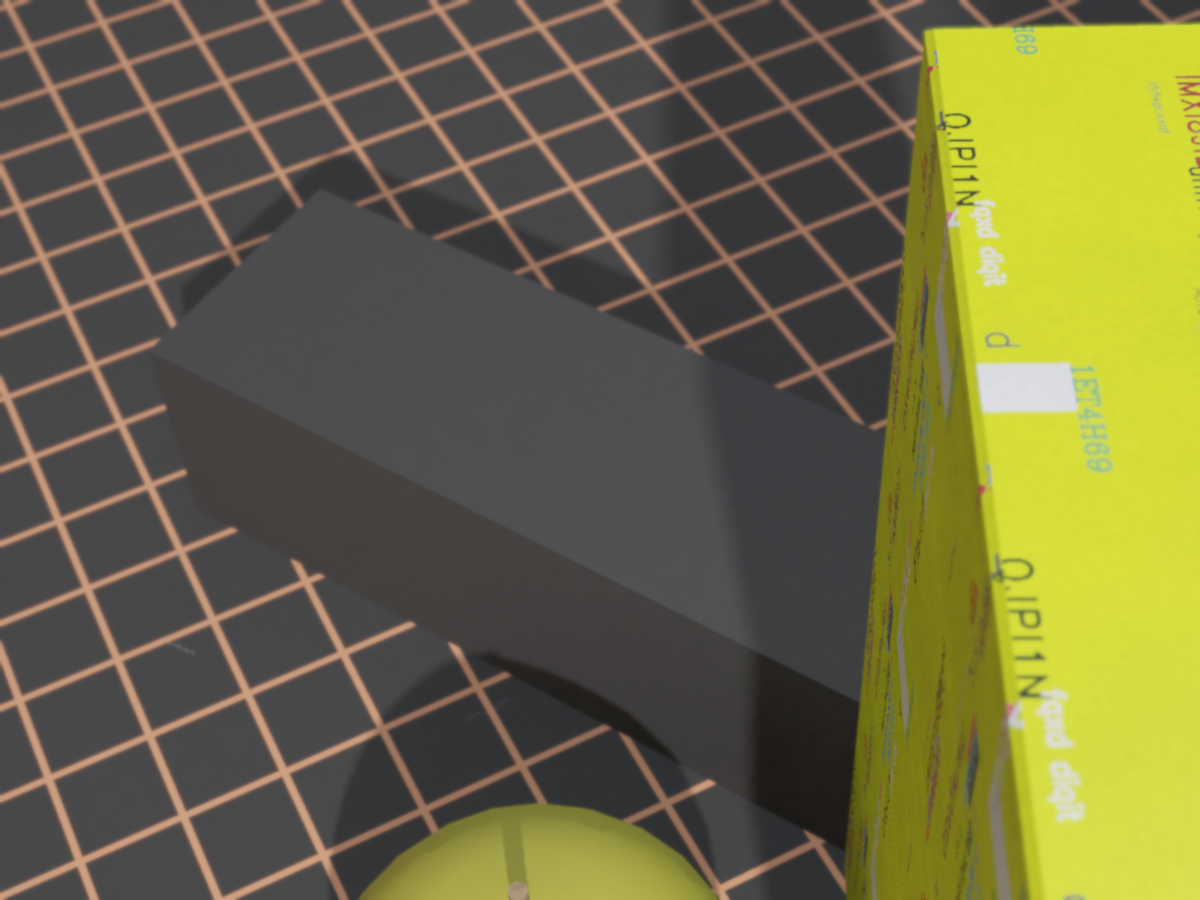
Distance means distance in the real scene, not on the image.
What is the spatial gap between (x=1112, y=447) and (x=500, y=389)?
18.3 cm

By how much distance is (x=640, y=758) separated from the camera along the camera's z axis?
0.335m

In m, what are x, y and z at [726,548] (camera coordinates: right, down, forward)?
(0.019, 0.015, 0.309)

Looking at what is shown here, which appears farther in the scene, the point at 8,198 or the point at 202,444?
the point at 8,198

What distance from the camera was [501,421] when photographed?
32.8 cm

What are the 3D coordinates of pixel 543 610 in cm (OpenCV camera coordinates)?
(-0.9, 2.6, 32.5)

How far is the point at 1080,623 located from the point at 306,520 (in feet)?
0.727

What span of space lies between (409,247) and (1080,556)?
220 mm

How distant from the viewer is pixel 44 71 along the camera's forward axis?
46.3cm

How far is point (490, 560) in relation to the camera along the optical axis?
32.3 cm

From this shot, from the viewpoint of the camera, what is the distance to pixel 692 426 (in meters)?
0.325

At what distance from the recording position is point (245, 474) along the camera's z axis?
35.3cm

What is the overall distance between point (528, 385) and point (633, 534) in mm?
36

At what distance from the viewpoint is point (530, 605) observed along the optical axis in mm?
326

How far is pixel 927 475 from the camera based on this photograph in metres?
0.195

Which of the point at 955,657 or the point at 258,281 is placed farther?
the point at 258,281

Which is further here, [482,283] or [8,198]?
[8,198]

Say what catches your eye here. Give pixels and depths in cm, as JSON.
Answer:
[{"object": "block", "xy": [545, 494], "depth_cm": 31.7}]
